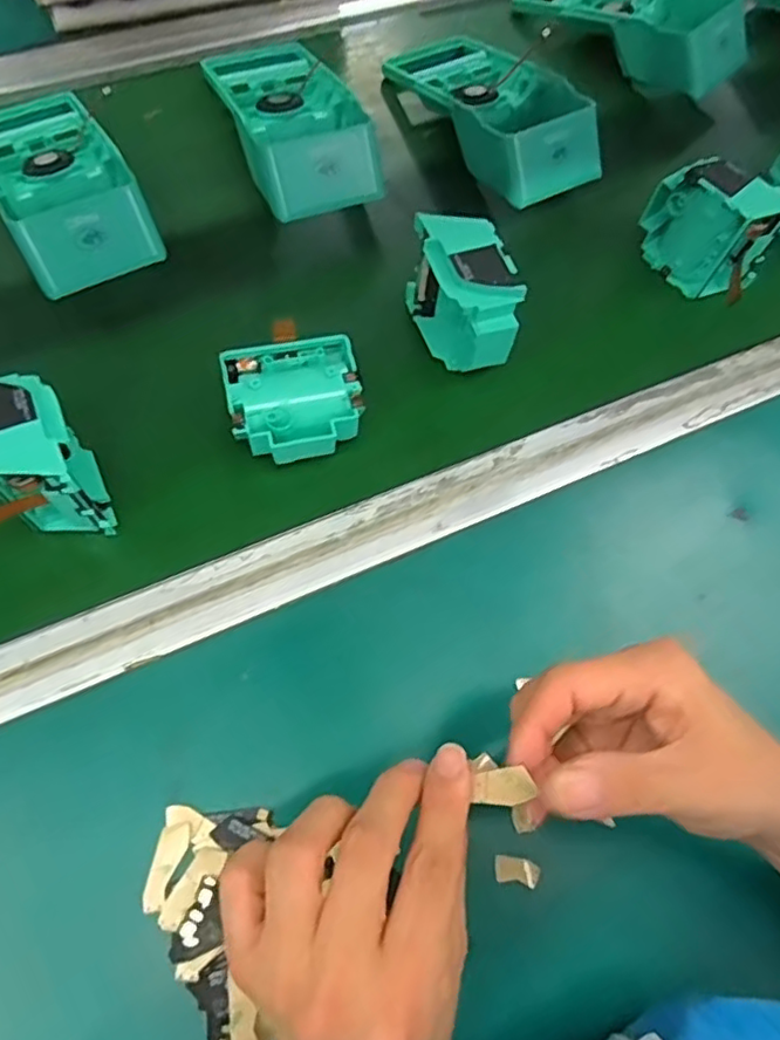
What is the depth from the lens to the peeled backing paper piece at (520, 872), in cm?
32.9
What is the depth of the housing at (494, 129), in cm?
50.8
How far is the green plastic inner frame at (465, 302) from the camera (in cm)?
41.7
